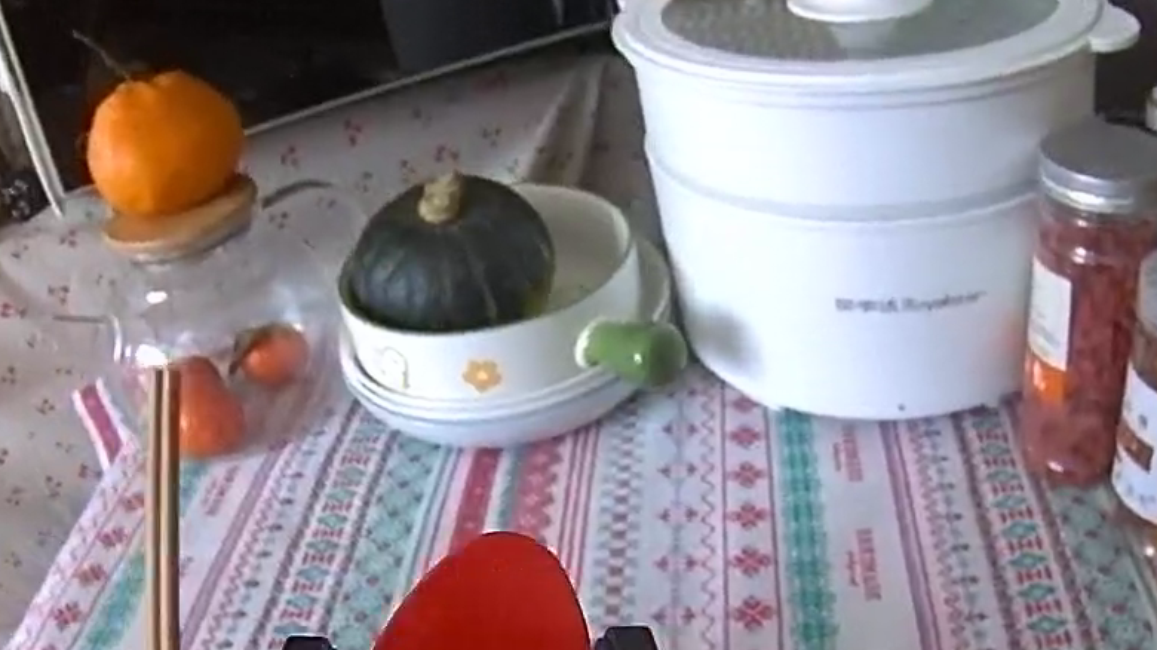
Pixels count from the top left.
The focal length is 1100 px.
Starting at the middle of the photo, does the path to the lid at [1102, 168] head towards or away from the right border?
towards
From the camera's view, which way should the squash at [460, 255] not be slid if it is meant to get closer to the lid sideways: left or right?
left
